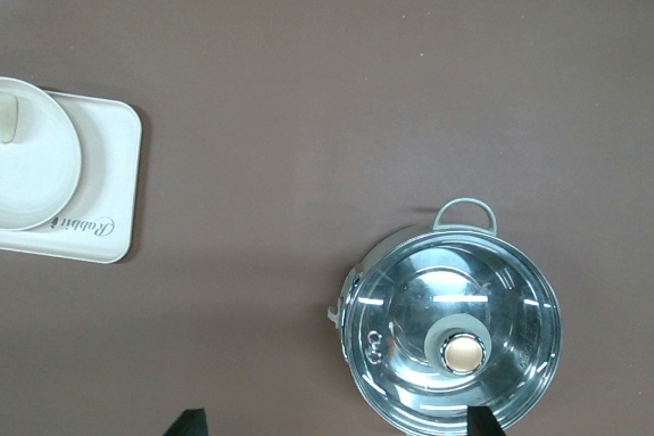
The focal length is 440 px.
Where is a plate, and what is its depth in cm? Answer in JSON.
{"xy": [41, 161], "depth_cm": 59.5}
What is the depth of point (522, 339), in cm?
53.0
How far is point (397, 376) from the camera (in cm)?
54.7
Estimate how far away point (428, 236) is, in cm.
47.9
